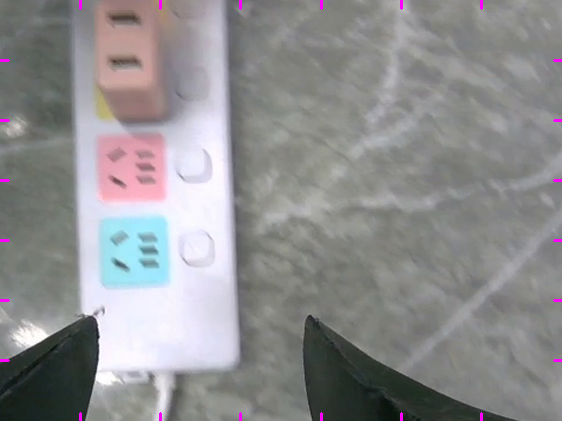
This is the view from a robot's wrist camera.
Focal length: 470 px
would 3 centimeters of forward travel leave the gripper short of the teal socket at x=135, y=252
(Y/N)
Y.

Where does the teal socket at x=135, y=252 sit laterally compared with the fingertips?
Around 3.5 centimeters to the left.

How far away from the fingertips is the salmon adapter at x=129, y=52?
11.8 centimeters.

